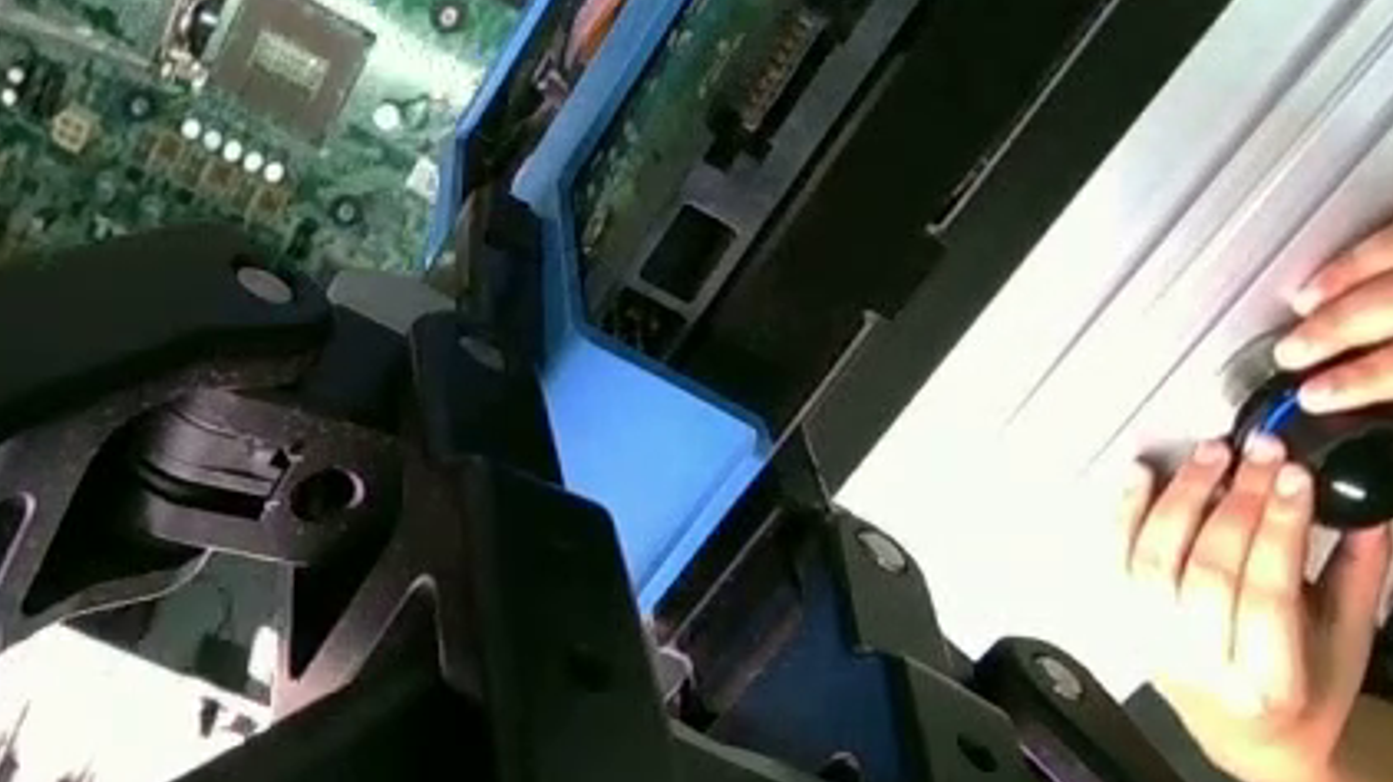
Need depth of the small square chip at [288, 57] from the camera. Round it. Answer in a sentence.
It's roughly 16 in from the lens.
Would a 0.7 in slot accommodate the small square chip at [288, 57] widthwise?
No.
